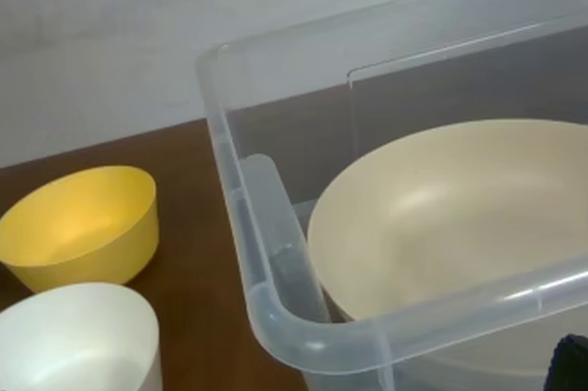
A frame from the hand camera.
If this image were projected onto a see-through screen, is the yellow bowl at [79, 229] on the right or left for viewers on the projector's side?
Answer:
left
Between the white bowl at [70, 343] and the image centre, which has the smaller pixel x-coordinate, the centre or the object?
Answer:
the object
